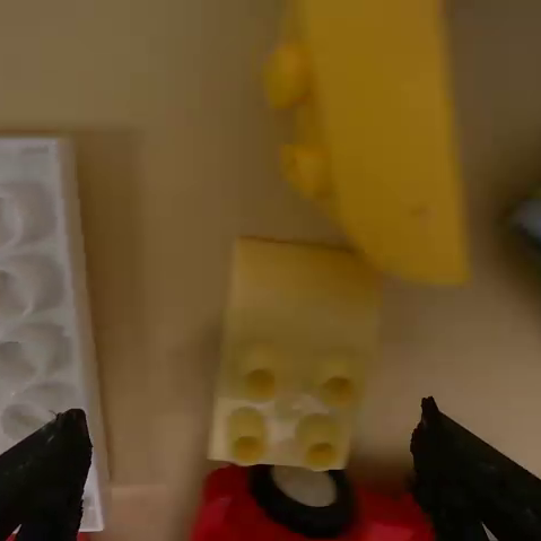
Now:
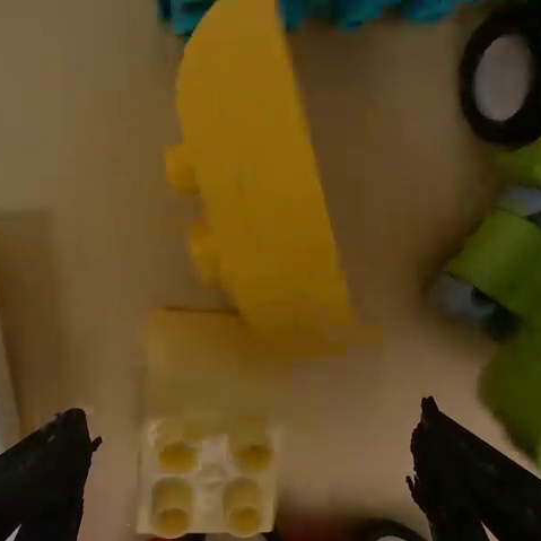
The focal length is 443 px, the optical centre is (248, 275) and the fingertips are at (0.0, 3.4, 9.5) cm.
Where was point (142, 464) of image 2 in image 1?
[219, 391]
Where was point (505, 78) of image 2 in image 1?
out of view
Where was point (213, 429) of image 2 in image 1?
[294, 358]
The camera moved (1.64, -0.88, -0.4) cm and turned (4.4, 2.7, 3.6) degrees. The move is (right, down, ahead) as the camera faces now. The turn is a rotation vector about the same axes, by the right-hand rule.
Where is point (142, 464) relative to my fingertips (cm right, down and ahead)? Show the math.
In image 1: (219, 391)
Lens distortion: small
With the camera's turn undone = (219, 391) rotated by (-4.4, -2.7, -3.6) degrees = (206, 431)
Disparity in x = 206 - 142 = 64 px
Pixels from centre = 206 - 248 = -42 px
Depth = (focal length × move right - pixels from centre × move ahead) / disparity = (443 × 1.64 - (-42) × (-0.4)) / 64 = (726.52 - 16.8) / 64 = 709.72 / 64 = 11.1 cm
Right of the camera = (x - centre x) × depth / focal length = (142 - 248) × 11.1 / 443 = -2.7 cm
Down from the camera = (y - centre y) × depth / focal length = (464 - 275) × 11.1 / 443 = 4.7 cm
Offset = (right, down, depth) - fingertips = (-2.7, 4.7, 11.1) - (0.0, 3.4, 9.5) = (-2.7, 1.3, 1.6) cm
Between the fingers? no
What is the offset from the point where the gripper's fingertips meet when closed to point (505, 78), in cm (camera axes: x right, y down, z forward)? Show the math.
In image 1: out of view, so can't triangulate
Estimated depth ≈ 9.4 cm
Right of the camera = (x - centre x) × depth / focal length = (505 - 248) × 9.4 / 443 = 5.5 cm
Down from the camera = (y - centre y) × depth / focal length = (78 - 275) × 9.4 / 443 = -4.2 cm
Offset = (right, down, depth) - fingertips = (5.5, -4.2, 9.4) - (0.0, 3.4, 9.5) = (5.5, -7.6, -0.1) cm
Between the fingers? no
